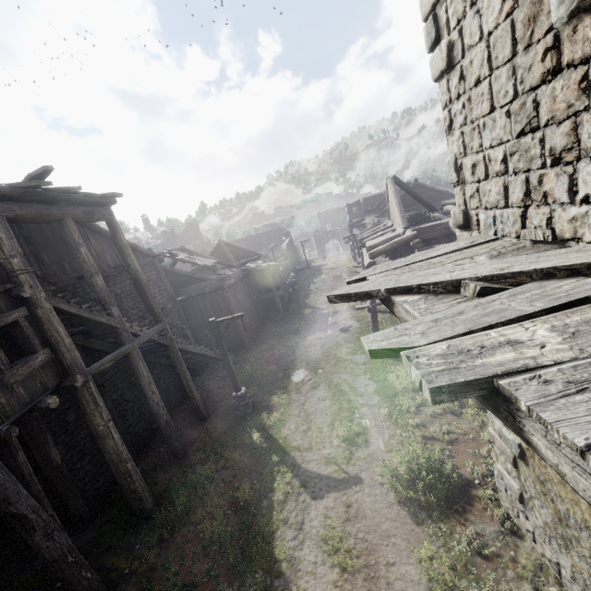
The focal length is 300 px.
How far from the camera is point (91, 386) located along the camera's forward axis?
8.77 meters

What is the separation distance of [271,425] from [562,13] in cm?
1300

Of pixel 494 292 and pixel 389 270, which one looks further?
pixel 389 270

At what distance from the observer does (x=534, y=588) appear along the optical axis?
5.31m

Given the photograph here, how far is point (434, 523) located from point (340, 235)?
6213 centimetres

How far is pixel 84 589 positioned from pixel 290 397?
871 cm

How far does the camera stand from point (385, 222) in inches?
945

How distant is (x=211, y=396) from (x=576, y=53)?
1709 cm

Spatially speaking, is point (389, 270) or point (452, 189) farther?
point (452, 189)

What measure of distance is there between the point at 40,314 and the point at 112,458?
15.4ft

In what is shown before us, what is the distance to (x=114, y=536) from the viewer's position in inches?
346

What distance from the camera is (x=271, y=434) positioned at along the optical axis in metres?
11.8

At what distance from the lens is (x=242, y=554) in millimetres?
7387

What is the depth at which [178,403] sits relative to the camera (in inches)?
629

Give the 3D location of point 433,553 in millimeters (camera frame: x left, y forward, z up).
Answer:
(-2883, 6172, -5391)

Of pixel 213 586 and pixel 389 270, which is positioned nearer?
pixel 389 270

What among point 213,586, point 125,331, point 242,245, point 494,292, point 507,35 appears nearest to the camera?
point 494,292

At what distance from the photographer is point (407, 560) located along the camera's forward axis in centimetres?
616

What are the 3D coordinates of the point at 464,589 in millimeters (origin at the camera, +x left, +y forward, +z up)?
(-3094, 5426, -5400)

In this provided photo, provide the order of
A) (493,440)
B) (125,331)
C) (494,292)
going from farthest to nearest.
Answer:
(125,331) → (493,440) → (494,292)

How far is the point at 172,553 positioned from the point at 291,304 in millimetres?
21579

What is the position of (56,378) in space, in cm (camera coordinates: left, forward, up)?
(657, 813, -227)

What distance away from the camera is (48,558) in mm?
6352
